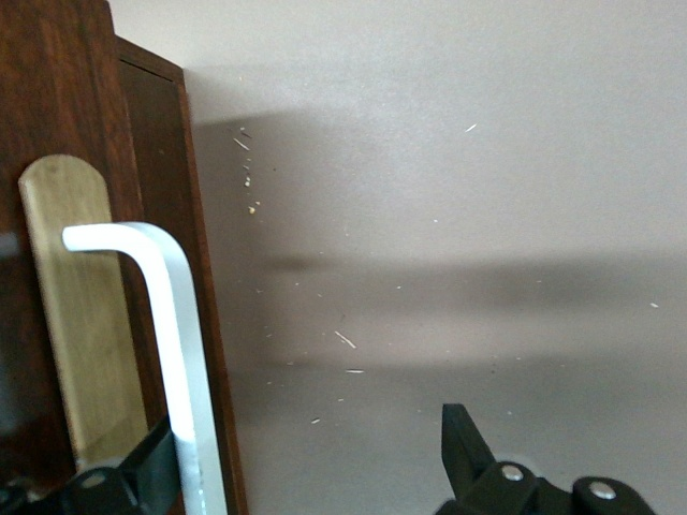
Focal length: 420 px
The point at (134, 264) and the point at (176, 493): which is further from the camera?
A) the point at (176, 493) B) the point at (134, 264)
B
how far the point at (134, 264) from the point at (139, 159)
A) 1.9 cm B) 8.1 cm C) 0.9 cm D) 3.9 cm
B
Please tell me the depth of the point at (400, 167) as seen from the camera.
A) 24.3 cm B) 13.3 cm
A
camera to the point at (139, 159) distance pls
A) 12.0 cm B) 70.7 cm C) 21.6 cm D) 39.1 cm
C
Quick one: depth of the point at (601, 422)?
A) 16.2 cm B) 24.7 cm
B
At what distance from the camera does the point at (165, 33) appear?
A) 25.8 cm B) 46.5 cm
A
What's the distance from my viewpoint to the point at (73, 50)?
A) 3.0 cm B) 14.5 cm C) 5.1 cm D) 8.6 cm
B
